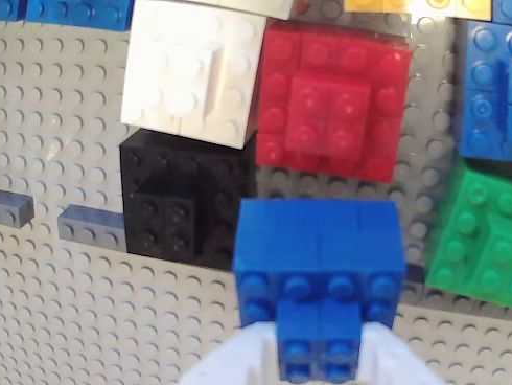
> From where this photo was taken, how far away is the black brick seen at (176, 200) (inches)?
~5.2 inches
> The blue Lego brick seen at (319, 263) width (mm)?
~33 millimeters
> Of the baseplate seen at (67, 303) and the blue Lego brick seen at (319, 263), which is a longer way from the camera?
the baseplate
